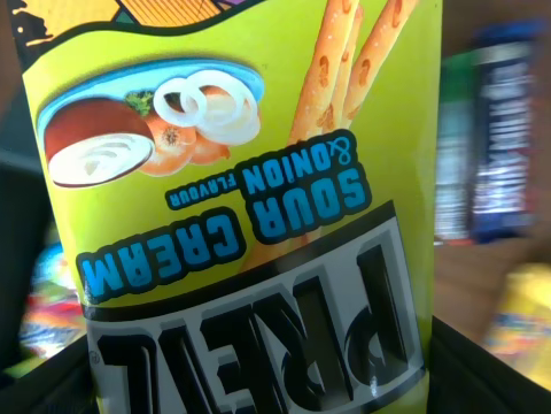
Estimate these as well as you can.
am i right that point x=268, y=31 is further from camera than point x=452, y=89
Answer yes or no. no
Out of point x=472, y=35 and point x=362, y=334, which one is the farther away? point x=472, y=35
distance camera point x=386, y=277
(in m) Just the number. 0.073
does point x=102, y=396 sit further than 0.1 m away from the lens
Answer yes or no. no
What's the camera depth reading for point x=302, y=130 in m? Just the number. 0.069
